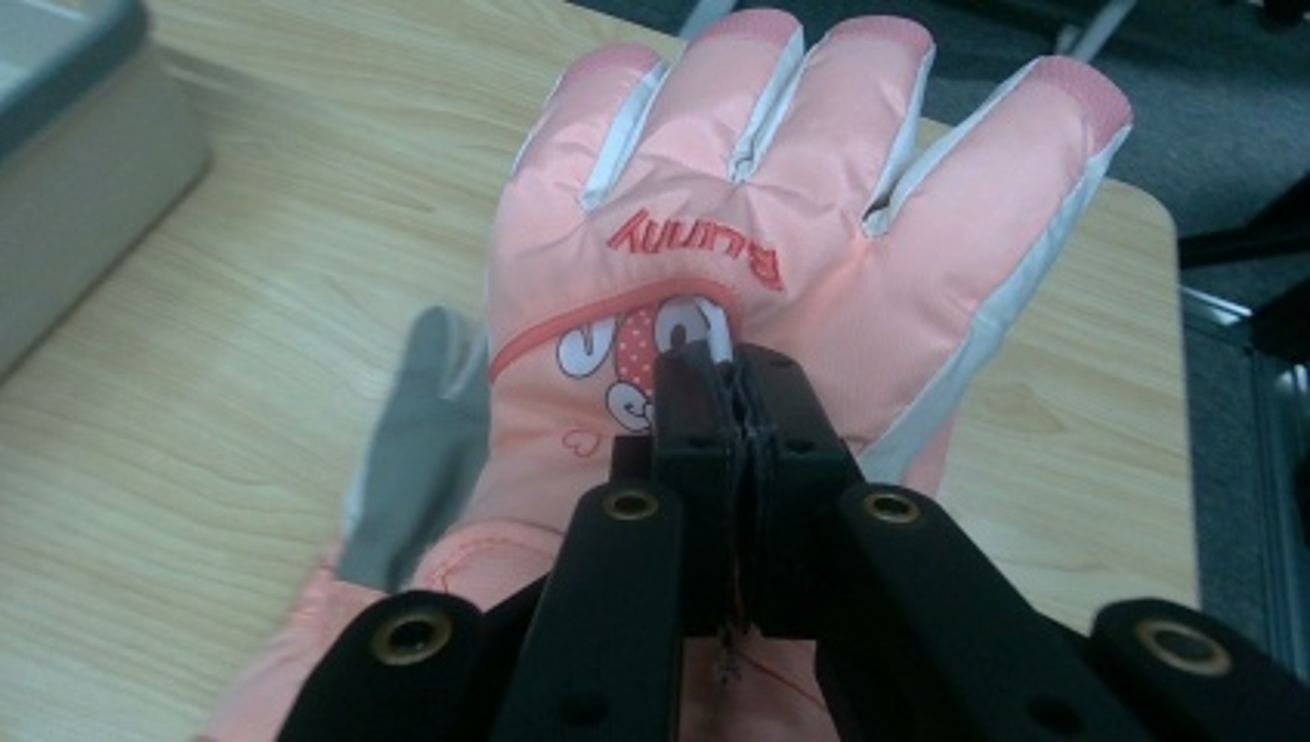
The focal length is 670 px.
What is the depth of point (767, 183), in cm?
14.7
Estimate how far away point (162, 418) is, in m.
0.276
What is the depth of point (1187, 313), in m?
1.152
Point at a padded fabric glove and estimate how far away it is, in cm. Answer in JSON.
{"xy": [730, 211], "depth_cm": 13.9}
